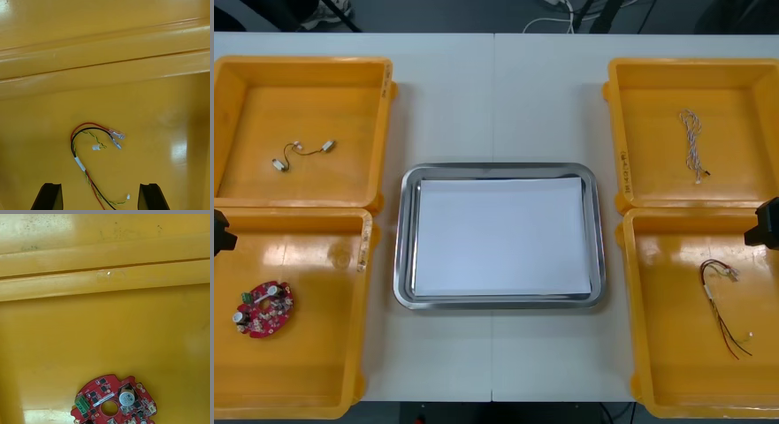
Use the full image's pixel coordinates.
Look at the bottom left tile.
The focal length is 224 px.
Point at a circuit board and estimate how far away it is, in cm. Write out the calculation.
Pixel: (113, 412)
Edge pixels: (74, 408), (150, 416)
Size in pixels = √((150 - 74)² + (416 - 408)²) = 76 px
Physical size ≈ 8.4 cm
Distance from the camera = focal length · physical size / size in pixels = 224 · 8.4 / 76 = 24.8 cm
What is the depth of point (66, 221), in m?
0.199
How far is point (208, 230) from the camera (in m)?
0.196
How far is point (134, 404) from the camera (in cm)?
23.7
